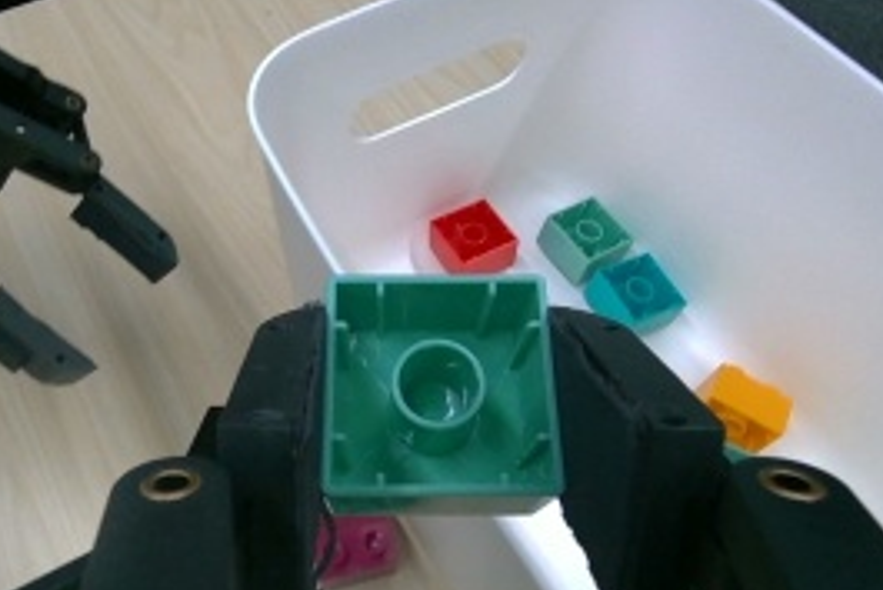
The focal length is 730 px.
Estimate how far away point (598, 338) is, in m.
0.091
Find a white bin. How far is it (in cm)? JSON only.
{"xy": [834, 135], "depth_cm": 24.7}
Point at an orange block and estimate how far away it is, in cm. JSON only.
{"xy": [744, 401], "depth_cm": 29.4}
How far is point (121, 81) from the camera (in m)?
0.435
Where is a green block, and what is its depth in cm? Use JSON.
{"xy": [588, 235], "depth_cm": 35.4}
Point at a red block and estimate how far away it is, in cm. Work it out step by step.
Pixel: (474, 235)
Opposite edges: (434, 256), (509, 229)
Span in the image = sqrt((509 - 434)^2 + (256 - 229)^2) = 80 px
Physical span: about 3.8 cm
Depth = focal length * physical span / span in the image = 730 * 3.8 / 80 = 34.7 cm
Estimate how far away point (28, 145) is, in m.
0.243
